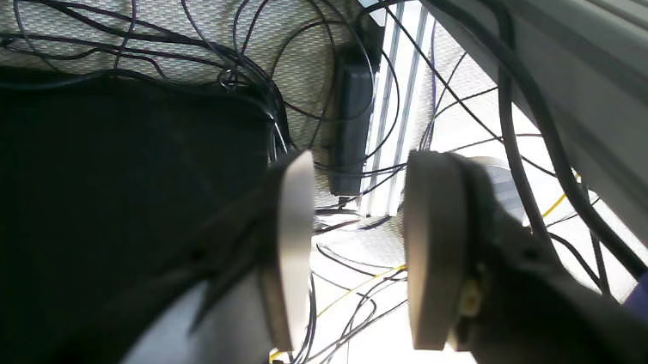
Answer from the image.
depth of the spot at pixel (10, 96) (inches): 23
the spot at pixel (294, 38) compared to the spot at pixel (477, 261), nearer: spot at pixel (477, 261)
the spot at pixel (127, 74) z distance from camera (inches): 25
depth reading for the spot at pixel (93, 181) (inches): 20
Euclidean the spot at pixel (88, 183)–the spot at pixel (477, 261) (inches): 19
camera-to-spot at pixel (210, 61) distance (inches): 25
the spot at pixel (88, 183) depth value (inches): 20
distance between the spot at pixel (10, 96) and the spot at pixel (93, 181) (inches): 7
